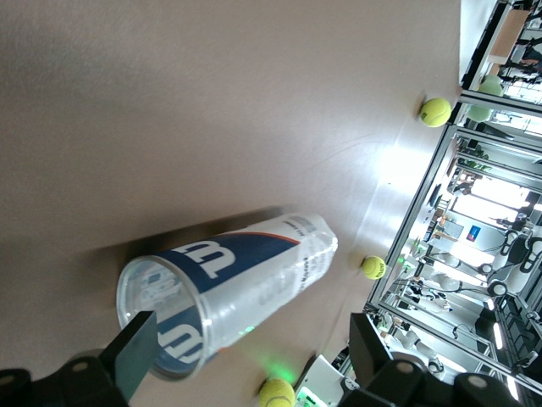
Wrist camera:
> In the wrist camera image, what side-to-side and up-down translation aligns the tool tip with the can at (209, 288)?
27 mm left; 13 mm up
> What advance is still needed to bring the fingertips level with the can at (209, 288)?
about 27 mm
